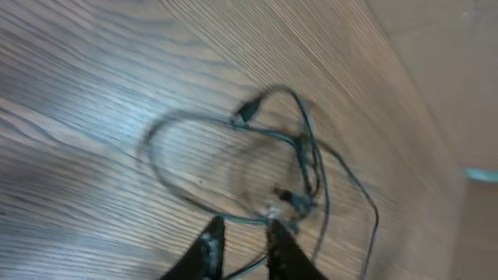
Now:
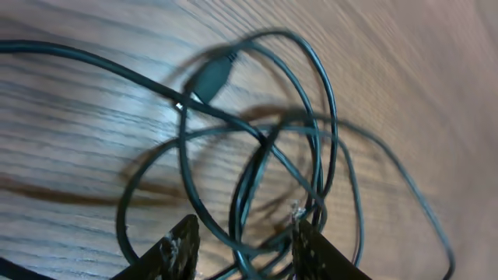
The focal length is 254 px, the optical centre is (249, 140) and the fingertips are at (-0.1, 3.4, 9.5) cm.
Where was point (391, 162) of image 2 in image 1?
[336, 157]
